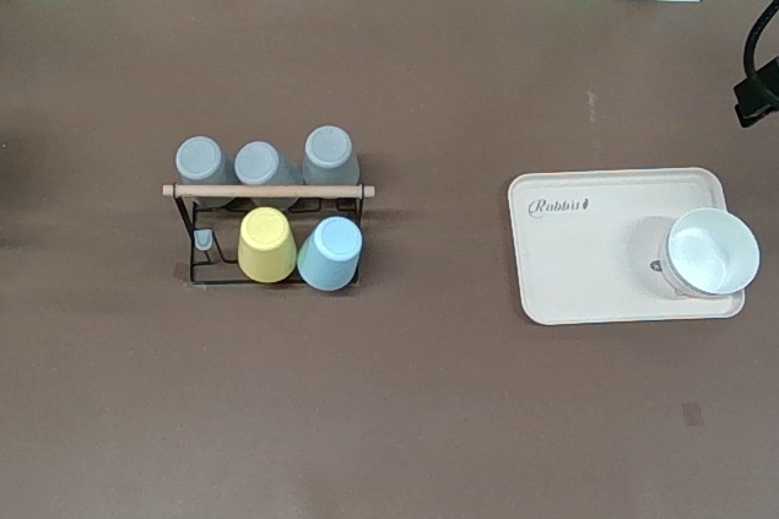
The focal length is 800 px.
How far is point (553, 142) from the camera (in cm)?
117.3
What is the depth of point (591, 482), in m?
1.02
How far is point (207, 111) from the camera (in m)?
1.19
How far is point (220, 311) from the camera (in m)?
1.09
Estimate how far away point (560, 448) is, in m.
1.03
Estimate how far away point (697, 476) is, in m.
1.02
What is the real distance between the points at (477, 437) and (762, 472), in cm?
36.2
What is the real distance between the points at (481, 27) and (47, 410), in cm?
84.7
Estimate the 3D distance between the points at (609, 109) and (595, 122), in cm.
2.9
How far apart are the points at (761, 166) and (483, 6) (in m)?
0.47
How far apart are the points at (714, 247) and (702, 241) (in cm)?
1.8
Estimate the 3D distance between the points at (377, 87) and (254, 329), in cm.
41.5
